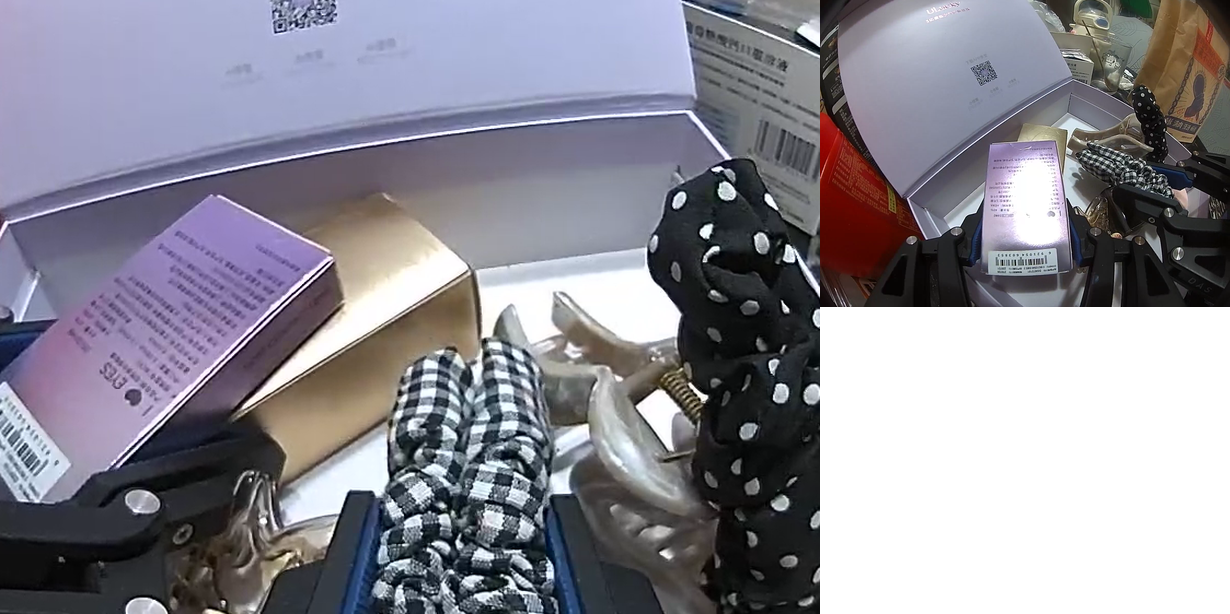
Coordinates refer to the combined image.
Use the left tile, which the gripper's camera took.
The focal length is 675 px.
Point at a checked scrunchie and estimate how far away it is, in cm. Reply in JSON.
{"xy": [466, 519], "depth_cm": 10.6}
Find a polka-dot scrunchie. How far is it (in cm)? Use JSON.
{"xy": [772, 409], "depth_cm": 9.0}
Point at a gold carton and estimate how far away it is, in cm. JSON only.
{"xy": [389, 290], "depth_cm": 16.7}
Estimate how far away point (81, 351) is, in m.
0.139
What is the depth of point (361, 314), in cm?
16.3
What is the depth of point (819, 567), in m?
0.098
